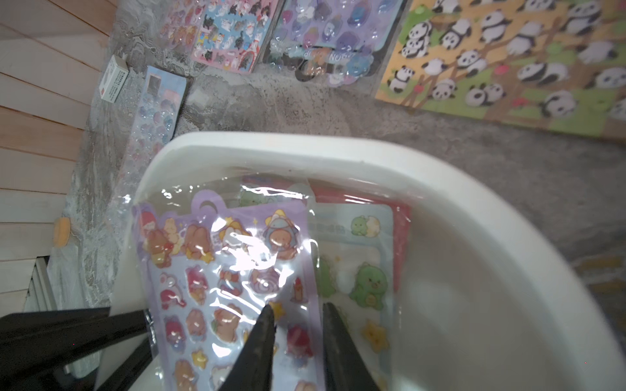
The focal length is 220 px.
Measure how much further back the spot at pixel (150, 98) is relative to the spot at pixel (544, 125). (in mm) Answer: 174 mm
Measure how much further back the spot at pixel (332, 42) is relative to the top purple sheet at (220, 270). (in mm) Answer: 37 mm
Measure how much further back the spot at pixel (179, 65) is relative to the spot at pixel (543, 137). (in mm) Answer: 150 mm
